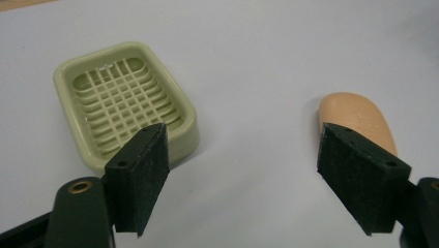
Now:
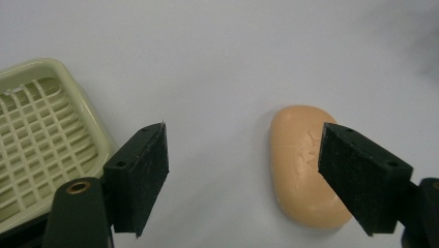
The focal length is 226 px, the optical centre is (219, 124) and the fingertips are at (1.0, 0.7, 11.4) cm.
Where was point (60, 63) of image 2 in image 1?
[146, 46]
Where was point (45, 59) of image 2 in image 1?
[135, 42]
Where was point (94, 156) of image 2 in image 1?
[177, 119]
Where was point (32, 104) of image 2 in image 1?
[122, 78]
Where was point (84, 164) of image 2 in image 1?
[168, 125]
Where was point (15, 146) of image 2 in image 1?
[113, 107]
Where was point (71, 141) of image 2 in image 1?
[157, 106]
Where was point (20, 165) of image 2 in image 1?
[119, 122]
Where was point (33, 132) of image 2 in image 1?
[126, 98]
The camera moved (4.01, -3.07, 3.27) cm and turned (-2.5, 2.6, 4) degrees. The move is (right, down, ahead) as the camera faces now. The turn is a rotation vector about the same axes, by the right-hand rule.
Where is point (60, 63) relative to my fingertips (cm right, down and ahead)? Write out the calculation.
Match in image 1: (146, 46)
Lens distortion: small
Corrected for the turn = (146, 46) rotated by (2.5, -2.6, -4) degrees = (127, 39)
Disparity in x = 127 - 60 = 67 px
Pixels from centre = 127 - 219 = -92 px
Depth = (focal length × move right - pixels from centre × move ahead) / disparity = (226 × 4.01 - (-92) × 3.27) / 67 = (906.26 - (-300.84)) / 67 = 1207.1 / 67 = 18.0 cm
Right of the camera ≈ -12.8 cm
Down from the camera ≈ -4.9 cm
Offset = (right, down, depth) - fingertips = (-12.8, -4.9, 18.0) - (1.0, 0.7, 11.4) = (-13.8, -5.6, 6.6) cm
Between the fingers? no
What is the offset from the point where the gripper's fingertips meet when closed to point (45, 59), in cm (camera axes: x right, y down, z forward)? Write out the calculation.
Match in image 1: (135, 42)
Lens distortion: small
Corrected for the turn = (135, 42) rotated by (2.5, -2.6, -4) degrees = (115, 36)
Disparity in x = 115 - 45 = 70 px
Pixels from centre = 115 - 219 = -104 px
Depth = (focal length × move right - pixels from centre × move ahead) / disparity = (226 × 4.01 - (-104) × 3.27) / 70 = (906.26 - (-340.08)) / 70 = 1246.34 / 70 = 17.8 cm
Right of the camera ≈ -13.9 cm
Down from the camera ≈ -5.2 cm
Offset = (right, down, depth) - fingertips = (-13.9, -5.2, 17.8) - (1.0, 0.7, 11.4) = (-14.9, -5.9, 6.4) cm
Between the fingers? no
